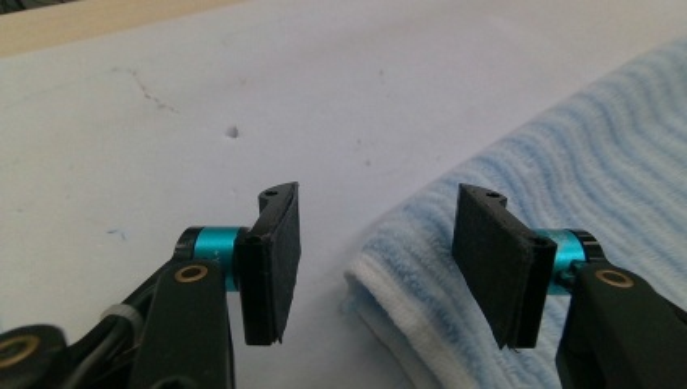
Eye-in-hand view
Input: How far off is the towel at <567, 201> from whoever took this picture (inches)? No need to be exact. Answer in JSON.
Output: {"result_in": 5}
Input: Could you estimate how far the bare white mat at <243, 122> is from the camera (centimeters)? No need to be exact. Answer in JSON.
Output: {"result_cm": 15}
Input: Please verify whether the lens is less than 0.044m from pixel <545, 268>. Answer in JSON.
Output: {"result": false}
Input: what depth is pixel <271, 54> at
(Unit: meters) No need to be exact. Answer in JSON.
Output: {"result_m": 0.18}
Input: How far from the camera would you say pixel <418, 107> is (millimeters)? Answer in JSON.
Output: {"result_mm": 172}
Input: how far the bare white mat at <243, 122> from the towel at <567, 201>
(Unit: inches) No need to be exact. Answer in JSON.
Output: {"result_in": 5}
